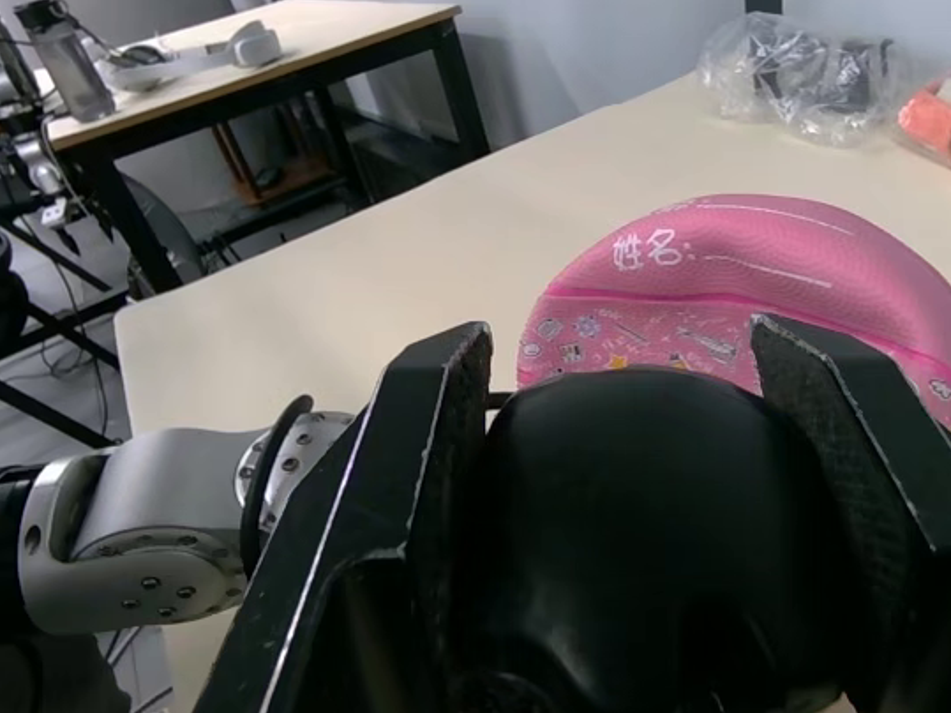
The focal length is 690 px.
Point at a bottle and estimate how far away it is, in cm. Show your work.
Pixel: (48, 22)
Edges: (46, 70), (84, 49)
Apparent span = √((84 − 46)² + (70 − 49)²) = 43 px
Real span ≈ 6.7 cm
Distance = focal length × real span / apparent span = 690 × 6.7 / 43 = 107.5 cm
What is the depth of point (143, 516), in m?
0.23
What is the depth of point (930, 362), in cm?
19.8
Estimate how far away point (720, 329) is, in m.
0.25
